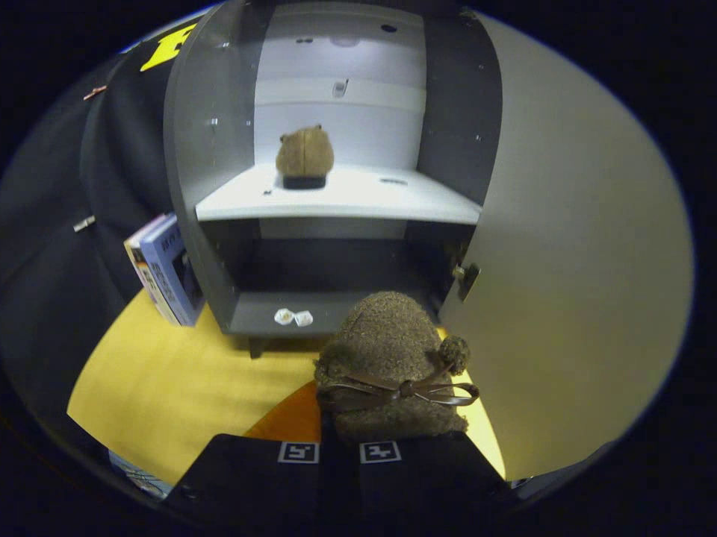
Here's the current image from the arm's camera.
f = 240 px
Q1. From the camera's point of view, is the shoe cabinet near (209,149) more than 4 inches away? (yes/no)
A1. Yes

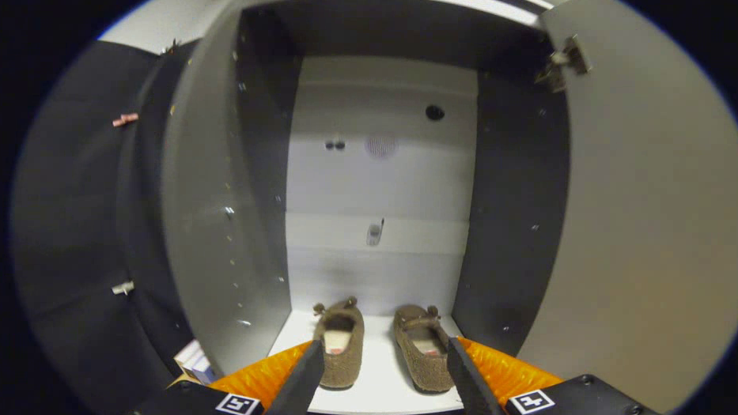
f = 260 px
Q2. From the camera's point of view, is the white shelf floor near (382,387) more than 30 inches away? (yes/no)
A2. No

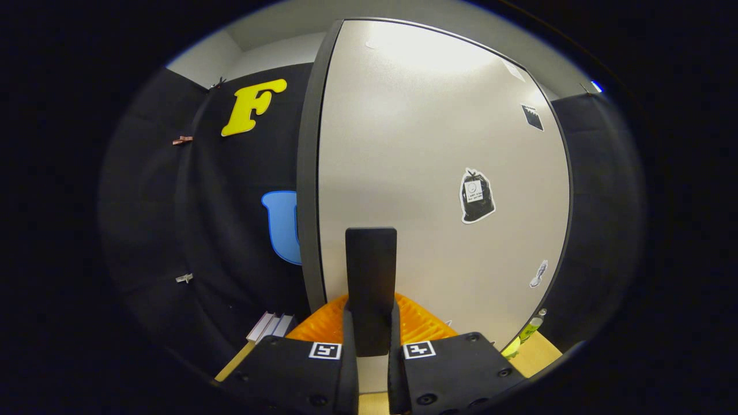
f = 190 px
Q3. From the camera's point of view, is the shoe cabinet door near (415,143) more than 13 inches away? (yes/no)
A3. No

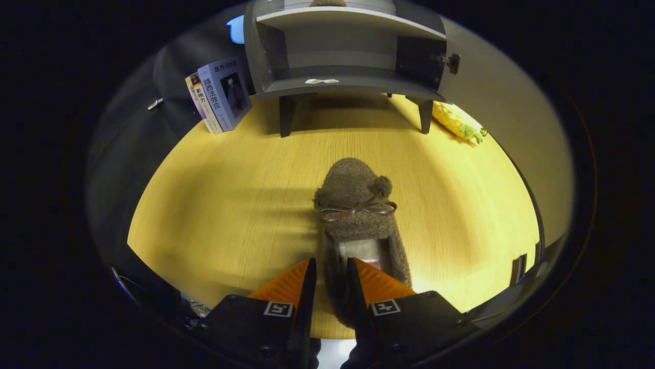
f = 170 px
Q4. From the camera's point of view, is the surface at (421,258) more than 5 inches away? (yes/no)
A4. Yes

